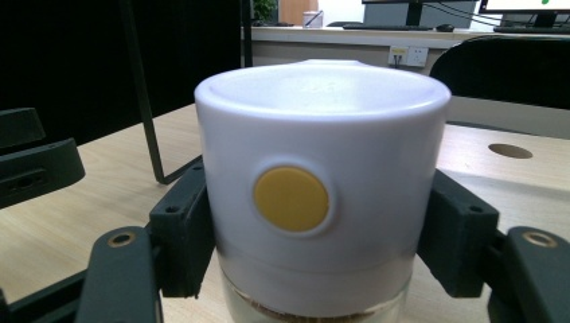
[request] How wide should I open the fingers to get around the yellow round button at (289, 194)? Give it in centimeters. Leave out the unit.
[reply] 1.5
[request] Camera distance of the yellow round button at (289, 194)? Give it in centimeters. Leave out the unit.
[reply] 5.8
